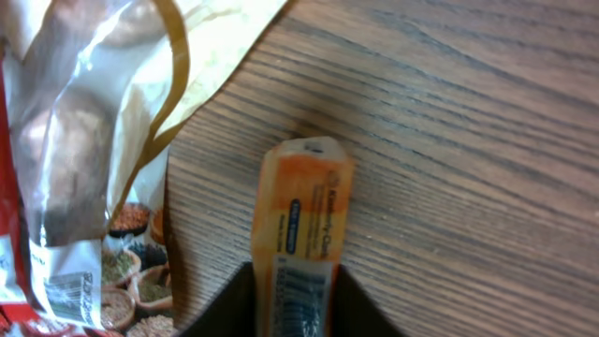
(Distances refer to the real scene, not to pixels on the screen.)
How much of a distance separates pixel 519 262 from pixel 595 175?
0.044 meters

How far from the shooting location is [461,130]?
0.120 metres

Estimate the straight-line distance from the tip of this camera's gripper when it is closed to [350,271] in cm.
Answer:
4.6

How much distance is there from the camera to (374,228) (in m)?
0.129

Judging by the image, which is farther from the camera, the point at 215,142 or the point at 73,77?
the point at 215,142

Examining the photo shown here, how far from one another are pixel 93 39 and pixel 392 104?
0.365 feet

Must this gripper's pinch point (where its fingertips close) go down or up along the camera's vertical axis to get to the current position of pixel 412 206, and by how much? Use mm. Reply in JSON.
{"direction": "up", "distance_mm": 19}

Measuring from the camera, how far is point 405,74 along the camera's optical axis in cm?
12.0

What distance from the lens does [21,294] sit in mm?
105

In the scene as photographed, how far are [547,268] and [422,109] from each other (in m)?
0.083

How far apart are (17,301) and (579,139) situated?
0.215 meters

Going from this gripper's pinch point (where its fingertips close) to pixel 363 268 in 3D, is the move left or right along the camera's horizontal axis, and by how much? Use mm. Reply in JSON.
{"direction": "right", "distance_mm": 29}

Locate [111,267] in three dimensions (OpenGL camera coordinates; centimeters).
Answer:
(-7.0, -3.8, -11.4)

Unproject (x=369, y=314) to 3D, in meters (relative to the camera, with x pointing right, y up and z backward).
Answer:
(0.015, -0.030, -0.062)

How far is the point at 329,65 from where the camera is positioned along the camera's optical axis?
0.123 meters

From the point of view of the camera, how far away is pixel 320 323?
2.92 inches

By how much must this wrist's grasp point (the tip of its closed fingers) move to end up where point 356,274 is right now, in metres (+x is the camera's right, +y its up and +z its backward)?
(0.026, -0.012, -0.038)

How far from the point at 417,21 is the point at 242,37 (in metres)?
0.068

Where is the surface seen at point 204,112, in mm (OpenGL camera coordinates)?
(-40, 24, -131)

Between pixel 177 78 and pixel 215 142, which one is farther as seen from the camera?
pixel 215 142

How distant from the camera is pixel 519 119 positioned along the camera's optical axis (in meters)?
0.117

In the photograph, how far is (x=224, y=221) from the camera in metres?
0.137

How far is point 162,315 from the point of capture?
12.6 cm
